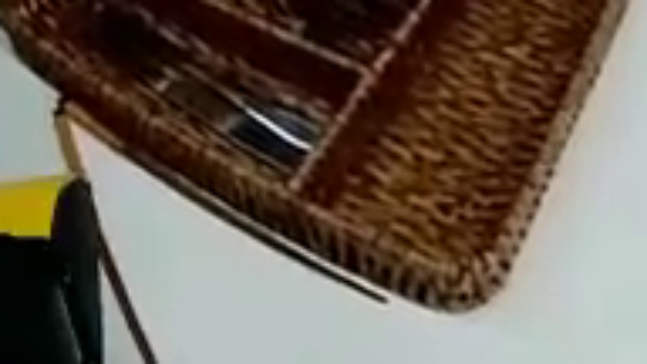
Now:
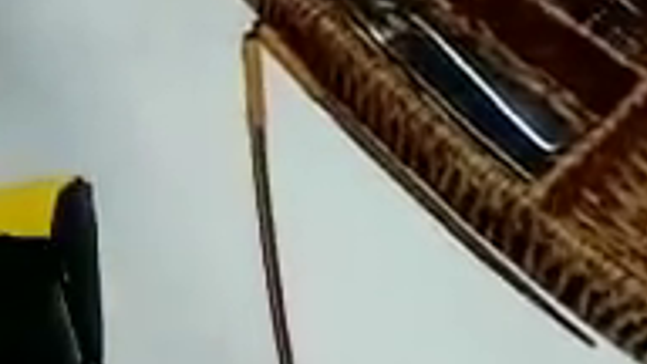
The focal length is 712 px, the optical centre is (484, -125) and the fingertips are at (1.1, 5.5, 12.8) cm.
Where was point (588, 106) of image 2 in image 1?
[334, 106]
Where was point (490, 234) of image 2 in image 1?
[279, 228]
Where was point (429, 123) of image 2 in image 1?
[201, 149]
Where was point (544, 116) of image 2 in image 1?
[303, 123]
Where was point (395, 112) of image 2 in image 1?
[175, 148]
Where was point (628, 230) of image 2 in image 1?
[390, 201]
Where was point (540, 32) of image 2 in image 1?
[279, 54]
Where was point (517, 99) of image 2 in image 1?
[280, 114]
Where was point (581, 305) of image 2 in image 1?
[363, 270]
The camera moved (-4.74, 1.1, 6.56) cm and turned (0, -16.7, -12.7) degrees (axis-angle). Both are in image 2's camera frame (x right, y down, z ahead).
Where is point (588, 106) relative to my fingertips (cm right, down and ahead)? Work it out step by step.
In image 1: (334, 106)
Lens distortion: too large to triangulate
Depth ≈ 32.6 cm
Right of the camera ≈ 4.9 cm
Down from the camera ≈ 11.1 cm
From the fingertips = (right, down, depth) - fingertips = (4.9, 11.1, 32.6) - (1.1, 5.5, 12.8) = (3.8, 5.6, 19.8) cm
Would closing now pinch that exact spot? no
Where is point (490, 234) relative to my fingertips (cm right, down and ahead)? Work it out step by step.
In image 1: (279, 228)
Lens distortion: too large to triangulate
Depth ≈ 27.0 cm
Right of the camera ≈ 0.2 cm
Down from the camera ≈ 15.0 cm
From the fingertips = (right, down, depth) - fingertips = (0.2, 15.0, 27.0) - (1.1, 5.5, 12.8) = (-0.9, 9.5, 14.2) cm
Would closing now pinch that exact spot? no
